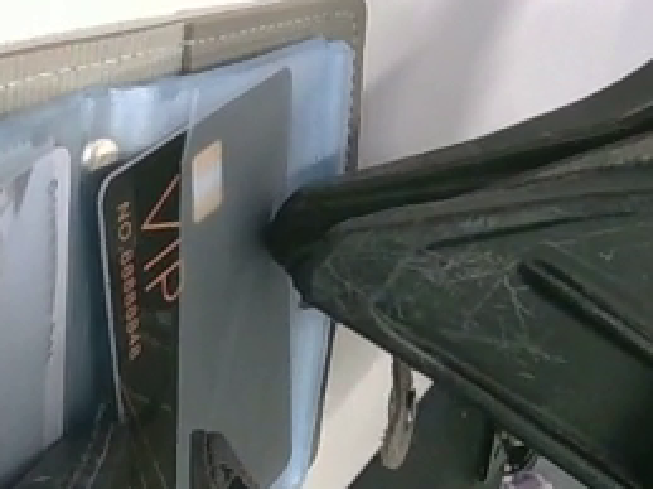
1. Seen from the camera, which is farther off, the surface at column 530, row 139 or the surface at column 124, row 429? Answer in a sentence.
The farther one is the surface at column 530, row 139.
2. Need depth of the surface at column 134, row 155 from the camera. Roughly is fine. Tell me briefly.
Close to 133 mm.
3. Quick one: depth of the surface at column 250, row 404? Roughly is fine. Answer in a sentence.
That's 181 mm.
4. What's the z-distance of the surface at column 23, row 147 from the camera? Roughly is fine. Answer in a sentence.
It's roughly 110 mm from the lens.
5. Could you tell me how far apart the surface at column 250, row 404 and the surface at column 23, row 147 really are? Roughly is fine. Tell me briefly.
Roughly 85 mm in a straight line.
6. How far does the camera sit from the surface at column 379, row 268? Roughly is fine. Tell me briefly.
Roughly 159 mm from the viewpoint.
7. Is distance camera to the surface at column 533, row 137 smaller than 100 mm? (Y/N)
N
